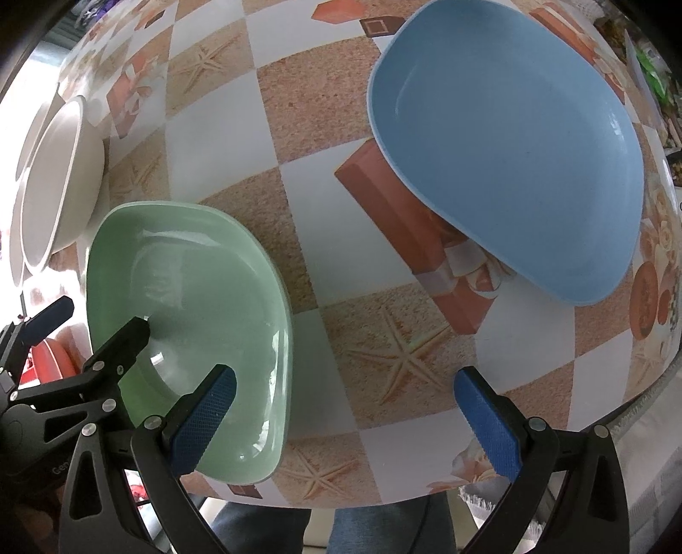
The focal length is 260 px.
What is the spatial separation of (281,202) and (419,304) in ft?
0.27

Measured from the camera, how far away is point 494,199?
0.354ft

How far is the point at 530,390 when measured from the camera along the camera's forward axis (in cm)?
11.5

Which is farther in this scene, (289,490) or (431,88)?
(289,490)

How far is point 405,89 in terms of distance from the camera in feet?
0.34

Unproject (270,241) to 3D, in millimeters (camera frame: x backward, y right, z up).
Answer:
(-126, -36, 24)

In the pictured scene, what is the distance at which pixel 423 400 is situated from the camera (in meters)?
0.12

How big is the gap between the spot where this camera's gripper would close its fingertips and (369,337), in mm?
18

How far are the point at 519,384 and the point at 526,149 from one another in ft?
0.41

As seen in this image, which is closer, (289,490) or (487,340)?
(487,340)

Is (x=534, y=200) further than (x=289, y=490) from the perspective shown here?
No

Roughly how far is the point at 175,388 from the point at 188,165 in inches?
5.72

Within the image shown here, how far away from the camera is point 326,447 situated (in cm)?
14.3

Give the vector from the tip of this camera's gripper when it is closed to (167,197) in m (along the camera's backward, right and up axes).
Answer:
(-0.003, -0.112, 0.096)

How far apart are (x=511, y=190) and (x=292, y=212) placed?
4.35 inches

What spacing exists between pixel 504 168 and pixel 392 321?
0.10 metres

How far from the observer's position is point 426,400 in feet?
0.39

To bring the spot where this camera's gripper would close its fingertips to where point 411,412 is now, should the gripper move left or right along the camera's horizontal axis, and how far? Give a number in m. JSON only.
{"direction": "right", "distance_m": 0.033}

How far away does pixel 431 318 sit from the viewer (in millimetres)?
120

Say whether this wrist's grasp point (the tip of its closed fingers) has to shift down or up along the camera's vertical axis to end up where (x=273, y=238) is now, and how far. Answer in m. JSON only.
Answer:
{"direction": "up", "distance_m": 0.063}

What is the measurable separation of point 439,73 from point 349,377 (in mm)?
171

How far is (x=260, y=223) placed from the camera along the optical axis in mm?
126

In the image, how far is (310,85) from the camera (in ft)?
0.36

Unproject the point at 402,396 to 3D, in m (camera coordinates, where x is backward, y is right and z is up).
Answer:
(-0.119, 0.029, -0.051)

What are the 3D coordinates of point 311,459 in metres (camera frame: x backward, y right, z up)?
(-0.148, -0.021, -0.111)
